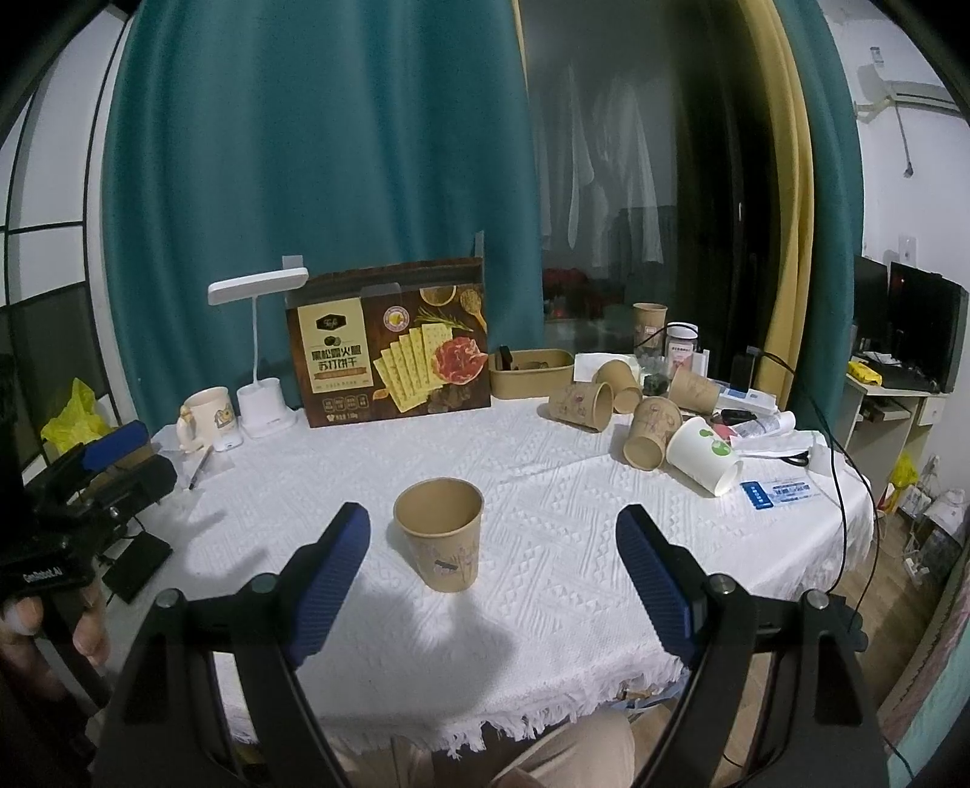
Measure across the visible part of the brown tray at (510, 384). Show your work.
Actual size ≈ 15.2 cm
Opposite edges: (490, 377), (572, 370)
Size in pixels = √((572 − 490)² + (377 − 370)²) = 82 px
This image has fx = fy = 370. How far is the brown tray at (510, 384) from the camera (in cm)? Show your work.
Distance = focal length × actual size ÷ size in pixels = 370 × 15.2 ÷ 82 = 68.6 cm
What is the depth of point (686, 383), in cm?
55.8
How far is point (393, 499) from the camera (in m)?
0.435
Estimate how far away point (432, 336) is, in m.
0.594
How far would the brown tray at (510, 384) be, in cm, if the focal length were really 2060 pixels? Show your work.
Distance = focal length × actual size ÷ size in pixels = 2060 × 15.2 ÷ 82 = 381.9 cm
